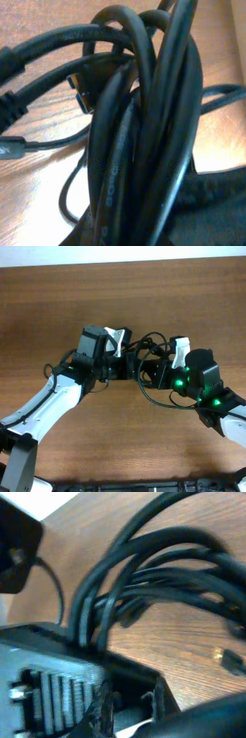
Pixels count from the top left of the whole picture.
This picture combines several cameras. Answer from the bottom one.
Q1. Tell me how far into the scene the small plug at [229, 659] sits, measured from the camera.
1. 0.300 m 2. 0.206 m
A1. 2

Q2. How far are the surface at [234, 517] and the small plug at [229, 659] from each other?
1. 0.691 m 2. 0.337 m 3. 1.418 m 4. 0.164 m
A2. 4

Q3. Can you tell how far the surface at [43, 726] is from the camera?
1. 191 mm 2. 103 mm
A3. 2

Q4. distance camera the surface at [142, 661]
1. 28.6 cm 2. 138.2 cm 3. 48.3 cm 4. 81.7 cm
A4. 1

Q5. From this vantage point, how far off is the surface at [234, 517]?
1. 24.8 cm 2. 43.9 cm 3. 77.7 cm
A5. 1

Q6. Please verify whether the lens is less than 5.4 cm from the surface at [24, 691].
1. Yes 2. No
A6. 2

